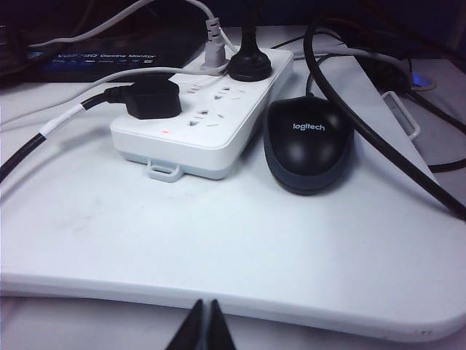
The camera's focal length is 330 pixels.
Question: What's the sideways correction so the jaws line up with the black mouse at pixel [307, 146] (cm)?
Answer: right by 4.9

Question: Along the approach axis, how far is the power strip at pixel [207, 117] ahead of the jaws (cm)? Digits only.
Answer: 15.5

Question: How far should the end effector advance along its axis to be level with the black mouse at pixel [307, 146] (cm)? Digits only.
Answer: 11.7

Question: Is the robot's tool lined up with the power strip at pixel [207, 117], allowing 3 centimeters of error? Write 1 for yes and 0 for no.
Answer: 1

